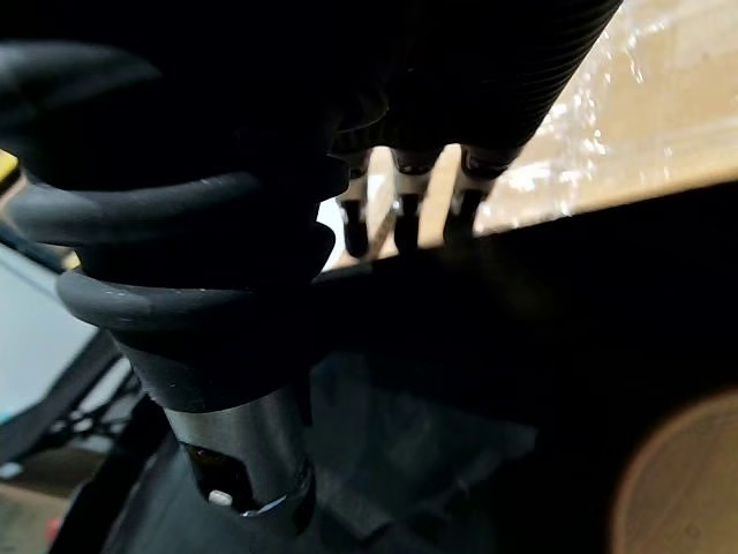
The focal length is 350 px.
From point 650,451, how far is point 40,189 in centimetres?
20.2

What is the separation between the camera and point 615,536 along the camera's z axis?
0.13 meters

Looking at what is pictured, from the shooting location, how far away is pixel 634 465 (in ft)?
0.45

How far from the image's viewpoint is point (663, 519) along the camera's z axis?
139 mm

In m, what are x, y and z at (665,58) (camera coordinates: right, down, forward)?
(0.122, -0.093, 0.135)

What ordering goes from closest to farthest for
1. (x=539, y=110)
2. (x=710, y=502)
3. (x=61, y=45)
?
(x=61, y=45) → (x=539, y=110) → (x=710, y=502)

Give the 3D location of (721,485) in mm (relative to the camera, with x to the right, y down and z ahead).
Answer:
(143, 76, 134)

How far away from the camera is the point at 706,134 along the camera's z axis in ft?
0.39

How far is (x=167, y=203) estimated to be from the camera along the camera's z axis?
50mm

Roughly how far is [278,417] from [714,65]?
0.635 feet

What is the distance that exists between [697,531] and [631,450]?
0.140 feet

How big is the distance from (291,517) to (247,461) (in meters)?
0.03

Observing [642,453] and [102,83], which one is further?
[642,453]

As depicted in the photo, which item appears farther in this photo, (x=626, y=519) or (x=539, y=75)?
(x=626, y=519)

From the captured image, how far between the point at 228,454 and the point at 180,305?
0.146 ft

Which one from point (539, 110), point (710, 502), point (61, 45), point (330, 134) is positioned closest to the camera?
point (61, 45)

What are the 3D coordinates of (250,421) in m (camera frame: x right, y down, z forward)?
(-0.024, 0.029, 0.078)

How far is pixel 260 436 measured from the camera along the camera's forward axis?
0.08 metres

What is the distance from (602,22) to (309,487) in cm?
13.5

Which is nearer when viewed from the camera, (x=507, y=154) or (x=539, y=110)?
(x=539, y=110)

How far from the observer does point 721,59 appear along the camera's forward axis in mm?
123

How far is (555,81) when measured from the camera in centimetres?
8.1

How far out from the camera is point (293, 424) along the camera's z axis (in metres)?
0.09
